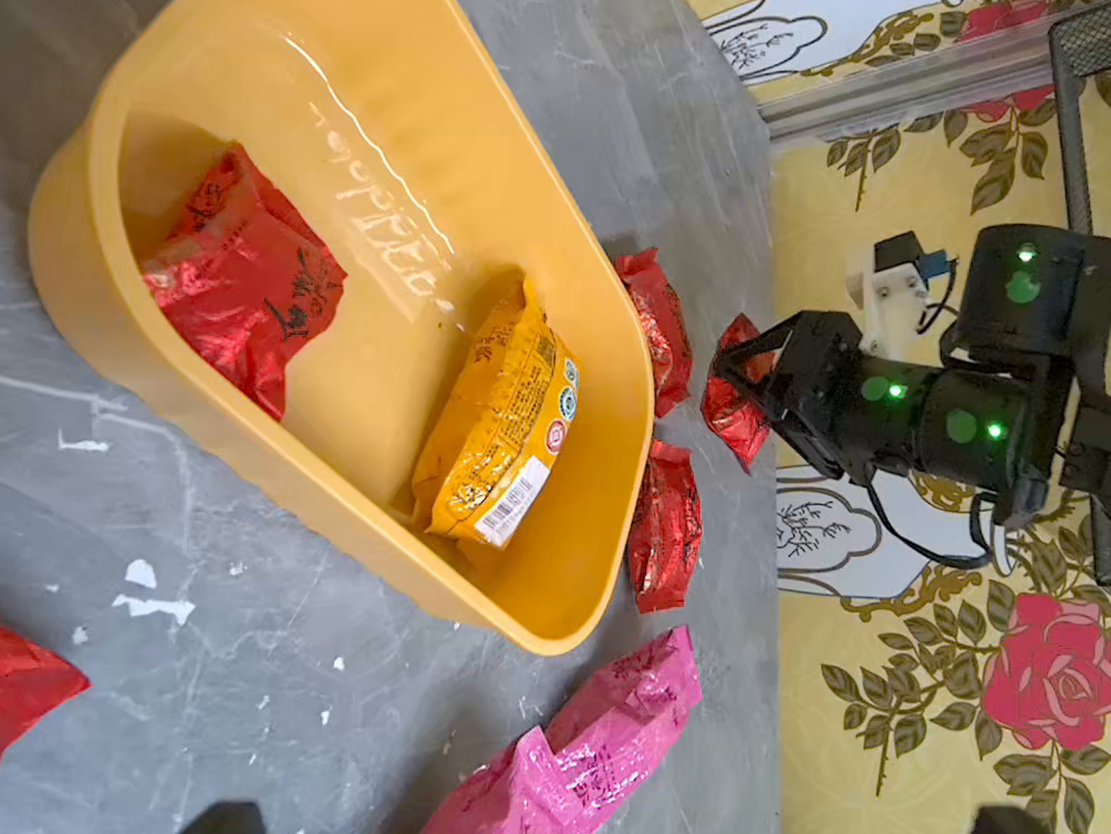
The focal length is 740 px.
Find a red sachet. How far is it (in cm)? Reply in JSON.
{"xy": [247, 282], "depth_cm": 20.8}
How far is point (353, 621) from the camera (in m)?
0.29
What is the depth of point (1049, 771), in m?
0.65
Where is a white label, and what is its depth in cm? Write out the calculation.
Position in the image: (520, 494)
Edge pixels: (484, 540), (547, 465)
Size in the image = √((547 − 484)² + (540 − 465)²) = 98 px
Physical size ≈ 4.1 cm
Distance from the camera = focal length × physical size / size in the image = 740 × 4.1 / 98 = 31.0 cm
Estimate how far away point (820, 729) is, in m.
0.76
